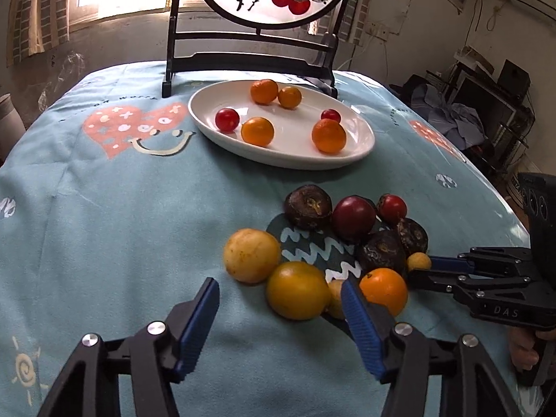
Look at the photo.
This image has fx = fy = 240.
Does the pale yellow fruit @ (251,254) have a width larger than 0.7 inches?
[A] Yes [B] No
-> A
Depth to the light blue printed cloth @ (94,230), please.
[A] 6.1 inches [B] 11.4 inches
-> A
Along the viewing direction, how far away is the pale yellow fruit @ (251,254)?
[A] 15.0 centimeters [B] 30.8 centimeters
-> A
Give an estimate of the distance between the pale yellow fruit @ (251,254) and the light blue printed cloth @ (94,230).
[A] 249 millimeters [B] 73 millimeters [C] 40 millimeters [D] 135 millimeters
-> D
